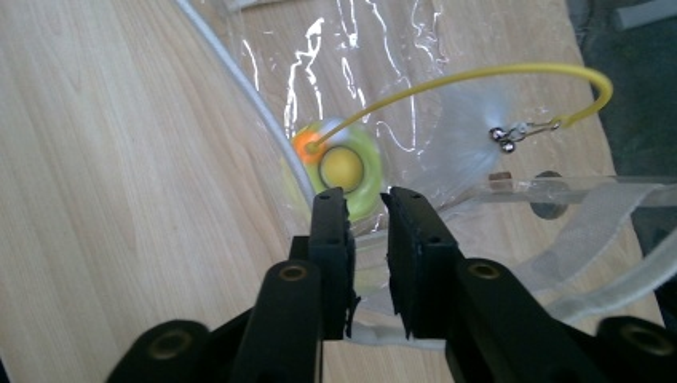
Estimate the camera's range to point 422,356. Report lengths in inches. No need to be exact. Answer in a sentence.
Seen from the camera, point 422,356 lies at a depth of 13 inches.
Which of point 85,297 and point 431,304 is at the greater distance from the camera? Answer in a sentence.
Looking at point 85,297 and point 431,304, the one further back is point 85,297.
Locate the small metal clip and estimate the distance from the camera (inches).
505,138, 14 inches
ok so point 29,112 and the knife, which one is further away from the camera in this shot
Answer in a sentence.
This image doesn't seem to have a knife in it.
